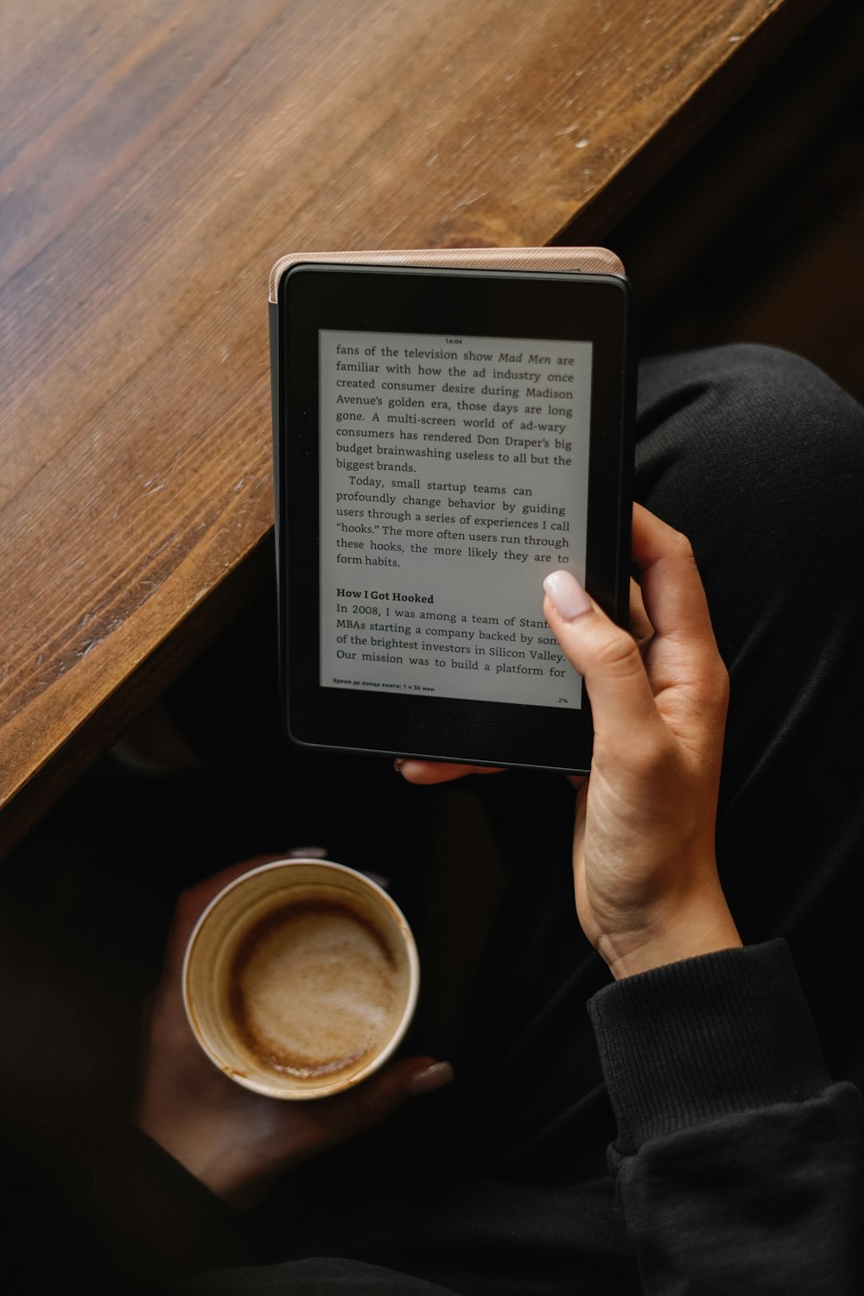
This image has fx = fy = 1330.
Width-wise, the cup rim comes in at 8.6 cm.
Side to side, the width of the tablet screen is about 8.8 cm.
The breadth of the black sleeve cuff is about 6.9 cm.
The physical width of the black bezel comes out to 11.5 cm.
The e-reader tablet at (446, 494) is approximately 11.5 cm in width.
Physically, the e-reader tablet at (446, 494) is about 16.7 cm in length.
